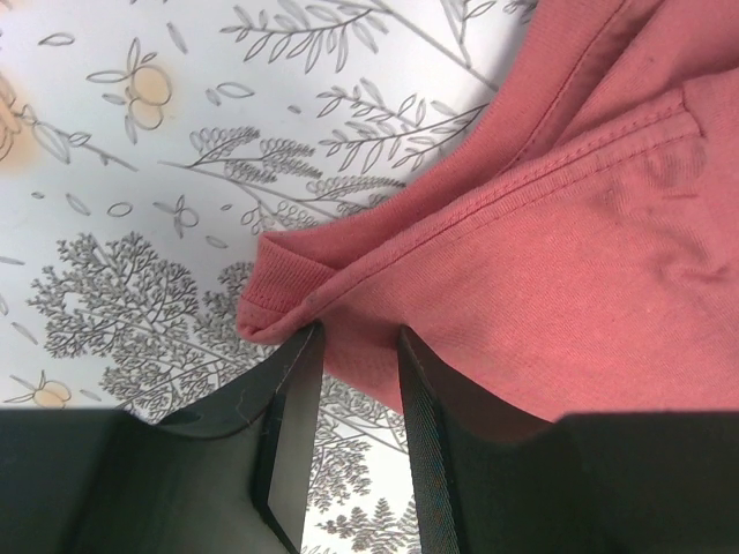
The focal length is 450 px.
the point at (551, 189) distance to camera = 12.7 cm.
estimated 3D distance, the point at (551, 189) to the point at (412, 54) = 5.3 cm.
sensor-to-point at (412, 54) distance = 11.7 cm.
